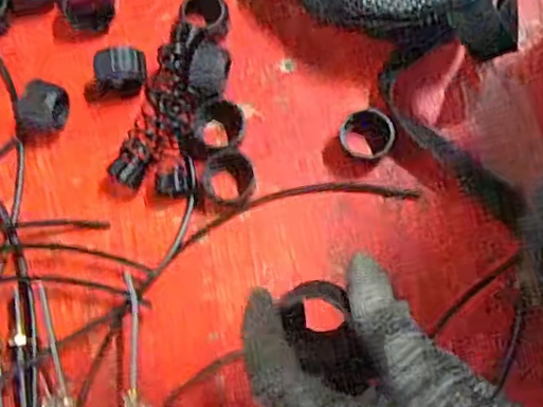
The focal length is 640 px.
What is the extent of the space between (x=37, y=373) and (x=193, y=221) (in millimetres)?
124

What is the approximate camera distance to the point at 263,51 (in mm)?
416

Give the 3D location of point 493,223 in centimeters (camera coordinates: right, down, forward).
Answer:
(13.1, 1.2, 37.7)

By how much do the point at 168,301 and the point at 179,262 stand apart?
2.4cm

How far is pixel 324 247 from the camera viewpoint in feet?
1.26

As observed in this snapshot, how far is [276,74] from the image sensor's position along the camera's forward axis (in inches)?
16.31

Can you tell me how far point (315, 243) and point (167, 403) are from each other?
12.7 cm

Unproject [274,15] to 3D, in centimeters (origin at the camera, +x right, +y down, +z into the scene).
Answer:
(0.2, -12.1, 42.3)

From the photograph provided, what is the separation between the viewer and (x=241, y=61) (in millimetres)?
413

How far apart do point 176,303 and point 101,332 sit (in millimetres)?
46

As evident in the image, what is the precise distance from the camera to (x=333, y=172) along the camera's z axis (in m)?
0.39

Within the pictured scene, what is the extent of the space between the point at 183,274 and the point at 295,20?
180mm

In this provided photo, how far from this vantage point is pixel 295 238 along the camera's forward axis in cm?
38.5

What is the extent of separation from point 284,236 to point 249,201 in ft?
0.10

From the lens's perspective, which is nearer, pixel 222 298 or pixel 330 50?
pixel 222 298

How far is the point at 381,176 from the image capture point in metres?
0.39

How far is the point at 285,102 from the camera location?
409 millimetres

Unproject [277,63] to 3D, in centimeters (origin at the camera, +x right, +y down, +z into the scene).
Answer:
(0.4, -8.9, 41.5)

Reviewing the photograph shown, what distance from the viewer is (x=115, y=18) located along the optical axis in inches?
16.67

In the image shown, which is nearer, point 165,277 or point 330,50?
point 165,277
